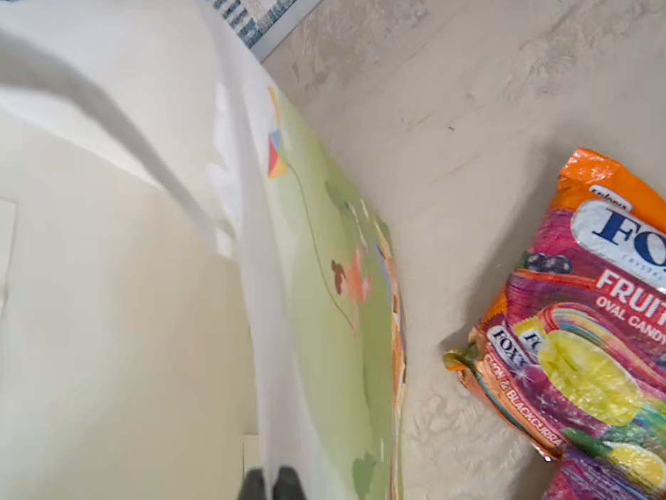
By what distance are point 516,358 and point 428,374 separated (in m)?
0.061

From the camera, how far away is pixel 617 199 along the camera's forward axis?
30.0cm

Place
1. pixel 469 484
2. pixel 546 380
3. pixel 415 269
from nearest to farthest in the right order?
pixel 546 380 < pixel 469 484 < pixel 415 269

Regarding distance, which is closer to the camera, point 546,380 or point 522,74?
point 546,380

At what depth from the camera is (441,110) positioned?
0.365 m

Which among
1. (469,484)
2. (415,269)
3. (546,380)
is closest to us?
(546,380)

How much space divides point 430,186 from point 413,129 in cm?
4.5

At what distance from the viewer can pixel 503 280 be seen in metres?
0.332

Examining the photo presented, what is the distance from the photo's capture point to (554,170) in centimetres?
33.6

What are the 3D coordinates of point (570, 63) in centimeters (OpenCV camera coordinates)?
(15.9, -12.1, 34.8)

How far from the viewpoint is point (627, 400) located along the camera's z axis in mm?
273

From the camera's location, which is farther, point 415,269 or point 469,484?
point 415,269

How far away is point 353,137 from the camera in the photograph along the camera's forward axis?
38.0 centimetres

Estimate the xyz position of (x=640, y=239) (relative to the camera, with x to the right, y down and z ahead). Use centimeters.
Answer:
(16.4, -0.6, 28.6)

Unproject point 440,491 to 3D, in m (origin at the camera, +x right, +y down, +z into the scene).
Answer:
(0.064, 0.141, 0.318)

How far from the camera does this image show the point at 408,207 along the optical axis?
1.173ft

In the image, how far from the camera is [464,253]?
0.342m

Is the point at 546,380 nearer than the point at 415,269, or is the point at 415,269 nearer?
the point at 546,380

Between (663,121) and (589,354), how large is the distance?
0.152m

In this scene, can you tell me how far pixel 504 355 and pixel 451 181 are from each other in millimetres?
119

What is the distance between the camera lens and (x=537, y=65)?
1.159 ft

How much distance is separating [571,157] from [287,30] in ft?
0.812

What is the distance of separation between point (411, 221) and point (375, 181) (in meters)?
0.040
